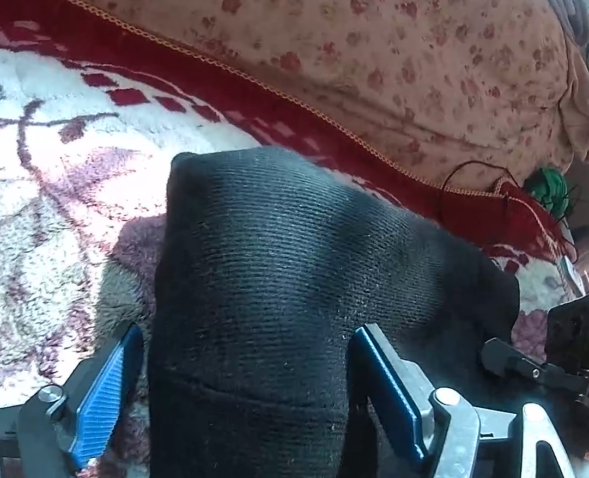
* **pixel x=510, y=124 camera distance:** 52.7cm
* **pixel x=205, y=416 camera distance:** 7.6cm
* **pixel x=189, y=101 camera distance:** 23.8cm
* **pixel x=282, y=368 camera distance:** 8.2cm
